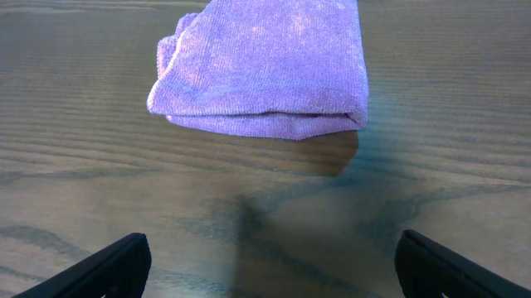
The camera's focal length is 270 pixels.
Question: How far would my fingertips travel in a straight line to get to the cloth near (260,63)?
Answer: 134 millimeters

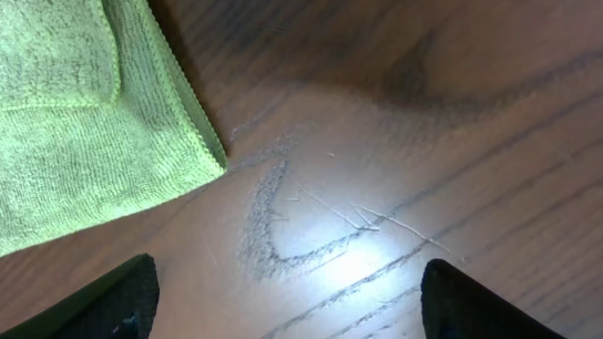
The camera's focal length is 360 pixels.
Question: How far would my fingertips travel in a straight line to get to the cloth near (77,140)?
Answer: 122 millimeters

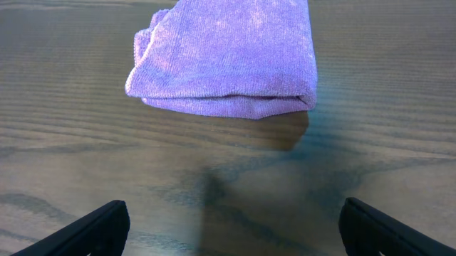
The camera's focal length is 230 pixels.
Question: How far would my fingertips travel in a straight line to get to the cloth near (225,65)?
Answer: 121 millimeters

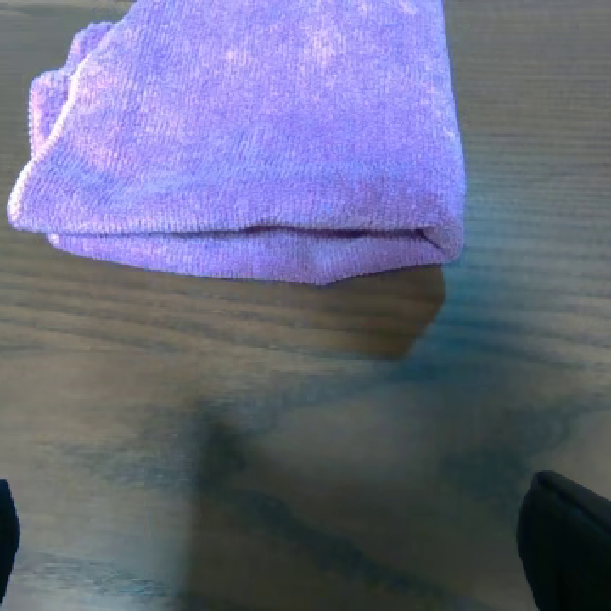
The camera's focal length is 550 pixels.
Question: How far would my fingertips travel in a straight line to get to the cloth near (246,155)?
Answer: 121 millimeters

